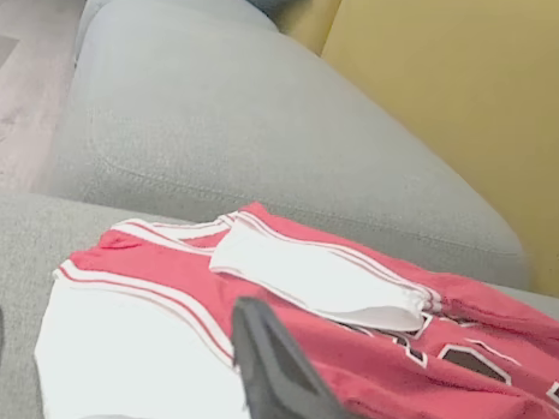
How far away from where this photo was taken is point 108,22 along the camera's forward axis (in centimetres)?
121.0

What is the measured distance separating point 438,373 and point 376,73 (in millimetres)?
1105

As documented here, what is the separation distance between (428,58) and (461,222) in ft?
1.743

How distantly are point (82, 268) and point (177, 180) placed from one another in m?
0.308

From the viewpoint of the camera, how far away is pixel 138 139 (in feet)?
2.107

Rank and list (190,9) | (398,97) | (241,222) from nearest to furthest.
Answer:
(241,222) → (398,97) → (190,9)

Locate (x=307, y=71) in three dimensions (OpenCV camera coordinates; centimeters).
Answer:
(4.7, -26.5, 122.5)

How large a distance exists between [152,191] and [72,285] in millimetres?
310

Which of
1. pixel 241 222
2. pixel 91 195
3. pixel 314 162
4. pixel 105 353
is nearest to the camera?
pixel 105 353

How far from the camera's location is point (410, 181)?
2.520ft

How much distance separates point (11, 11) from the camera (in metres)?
2.542

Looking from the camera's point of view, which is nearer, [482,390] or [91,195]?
[482,390]

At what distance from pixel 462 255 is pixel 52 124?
115.4 centimetres

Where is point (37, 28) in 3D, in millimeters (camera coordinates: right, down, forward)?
(-1004, -783, 2404)

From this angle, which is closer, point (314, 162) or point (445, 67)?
point (314, 162)

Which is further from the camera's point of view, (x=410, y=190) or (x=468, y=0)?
(x=468, y=0)

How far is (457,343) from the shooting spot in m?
0.371

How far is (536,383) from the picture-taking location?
14.35 inches

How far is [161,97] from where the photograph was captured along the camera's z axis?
0.758 metres

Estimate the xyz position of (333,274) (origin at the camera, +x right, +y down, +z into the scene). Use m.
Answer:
(0.035, 0.044, 0.413)

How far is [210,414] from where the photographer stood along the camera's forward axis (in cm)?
23.9

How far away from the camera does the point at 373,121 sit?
3.277ft

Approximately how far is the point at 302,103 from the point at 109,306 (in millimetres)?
680
